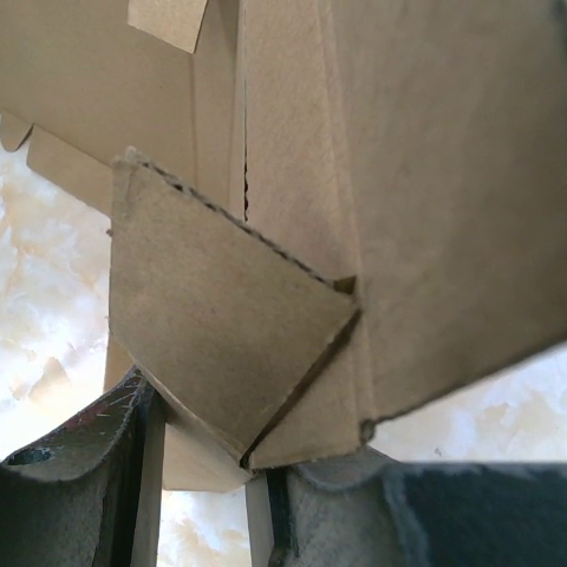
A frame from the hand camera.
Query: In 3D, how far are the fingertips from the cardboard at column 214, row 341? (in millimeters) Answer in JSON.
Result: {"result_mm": 74}
